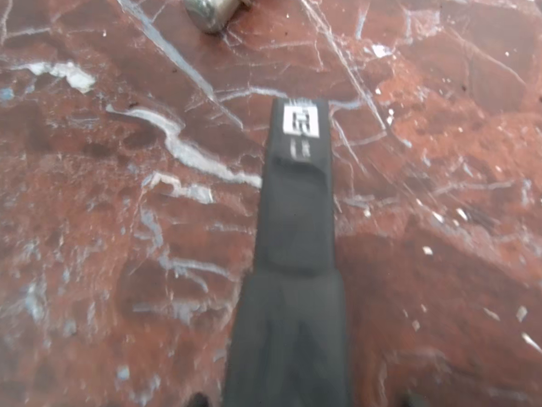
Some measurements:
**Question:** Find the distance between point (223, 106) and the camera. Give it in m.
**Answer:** 0.182 m

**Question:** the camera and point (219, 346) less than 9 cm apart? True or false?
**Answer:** false

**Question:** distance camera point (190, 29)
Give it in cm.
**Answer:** 21.6 cm

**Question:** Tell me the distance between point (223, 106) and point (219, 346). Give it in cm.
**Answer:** 11.9 cm

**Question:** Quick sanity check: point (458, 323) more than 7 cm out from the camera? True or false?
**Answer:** true

